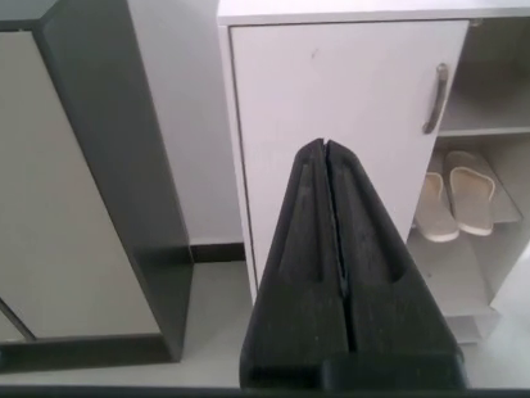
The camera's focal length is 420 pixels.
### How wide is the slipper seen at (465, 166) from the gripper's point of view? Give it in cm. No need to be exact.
Best guess: 8 centimeters.

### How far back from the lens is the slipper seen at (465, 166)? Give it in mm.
Roughly 816 millimeters.

